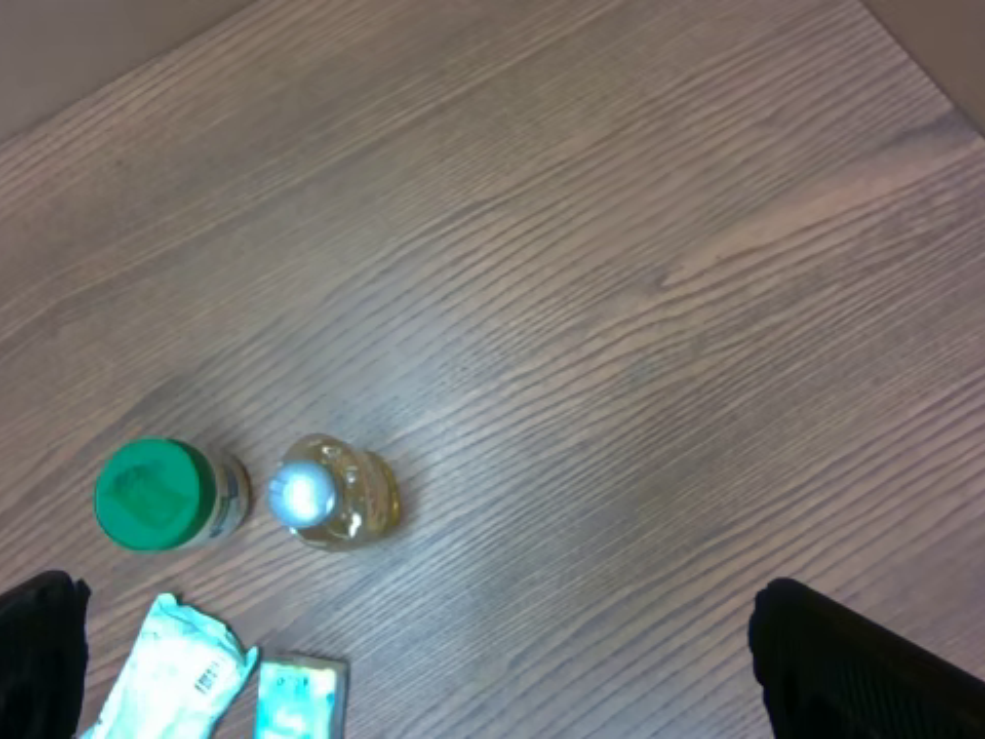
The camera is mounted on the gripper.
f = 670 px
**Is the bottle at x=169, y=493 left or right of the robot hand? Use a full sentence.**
Relative to my fingers, the bottle at x=169, y=493 is on my left.

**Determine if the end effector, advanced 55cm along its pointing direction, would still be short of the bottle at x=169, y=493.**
No

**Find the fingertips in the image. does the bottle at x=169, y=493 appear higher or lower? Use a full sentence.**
The bottle at x=169, y=493 is higher in the image.

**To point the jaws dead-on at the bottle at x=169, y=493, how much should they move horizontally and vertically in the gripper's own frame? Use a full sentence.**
In the end effector's frame, pointing the fingers straight at the bottle at x=169, y=493 calls for a shift of 15.6cm left and 15.6cm down.

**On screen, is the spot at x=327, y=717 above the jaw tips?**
No.

